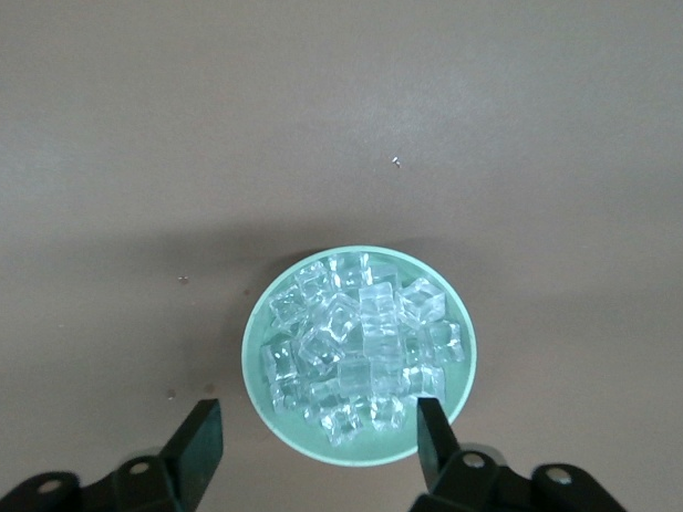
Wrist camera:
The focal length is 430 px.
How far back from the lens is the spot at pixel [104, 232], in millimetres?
around 285 mm

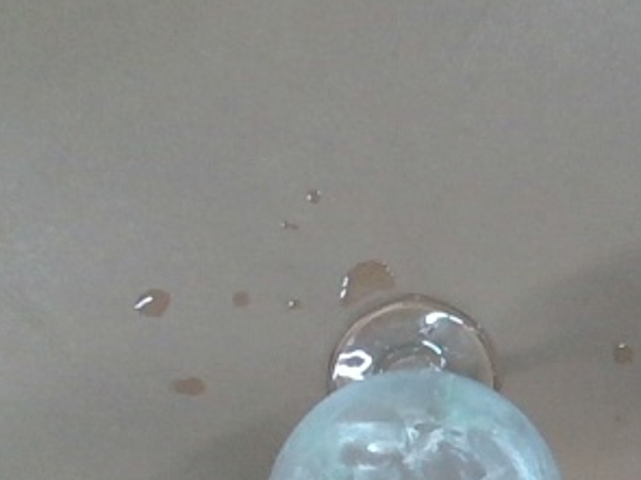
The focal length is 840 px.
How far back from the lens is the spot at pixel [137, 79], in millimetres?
around 351 mm

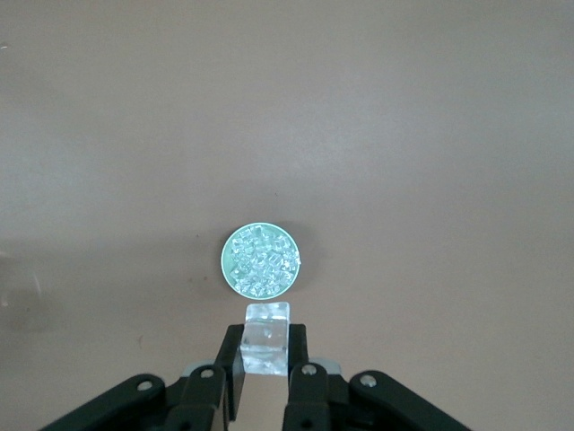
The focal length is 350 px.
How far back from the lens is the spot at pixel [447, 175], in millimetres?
around 642 mm

